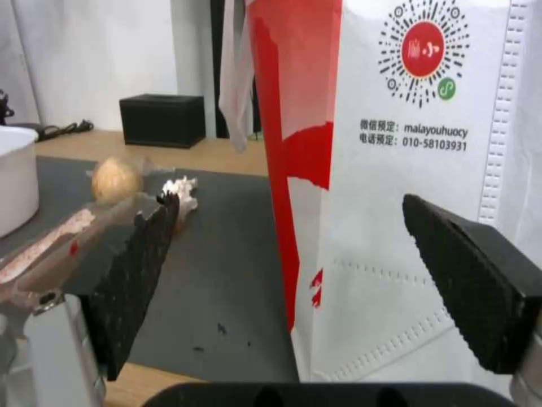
- Depth ordering question: the spot at <450, 165> in front of the spot at <476, 268> relative to the camera?
(1) No
(2) Yes
- 1
- Depth reading at the spot at <285, 365>?
(1) 25.1 centimeters
(2) 43.2 centimeters
- 1
- Can you measure the spot at <325, 313> to the spot at <171, 20>?
(1) 83.9 centimeters
(2) 126.7 centimeters
- 1
- How much distance separates the camera from the spot at <143, 302>?
(1) 42.9 centimeters
(2) 9.4 centimeters
(3) 4.4 centimeters
(4) 20.1 centimeters
- 2
- Say whether the spot at <289, 303> is located less than 10 centimeters from the camera that shot this.
(1) Yes
(2) No
- 2
